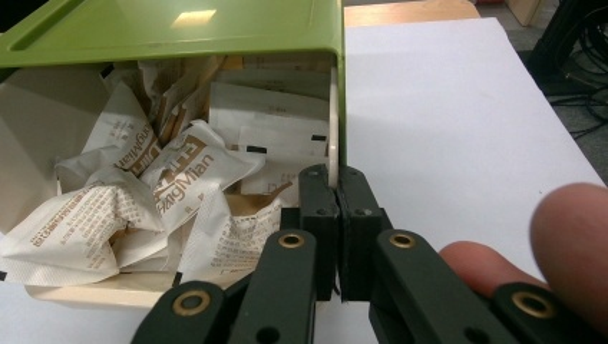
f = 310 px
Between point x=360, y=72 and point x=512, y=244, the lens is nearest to point x=512, y=244.
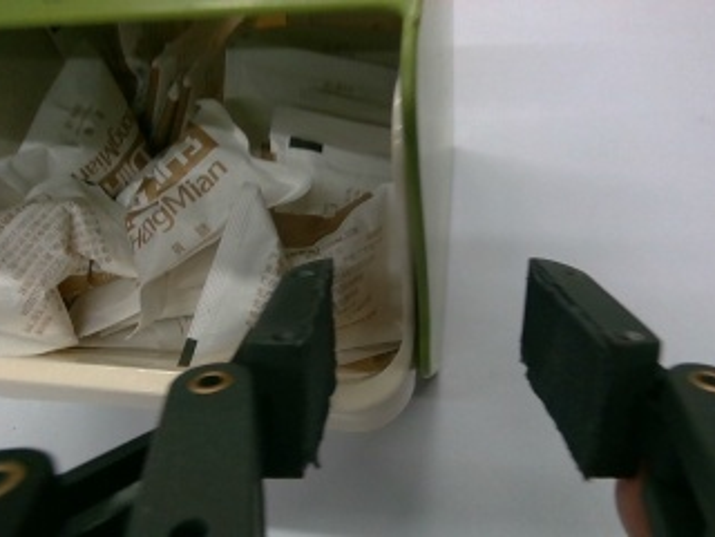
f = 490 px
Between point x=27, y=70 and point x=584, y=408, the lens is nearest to point x=584, y=408.
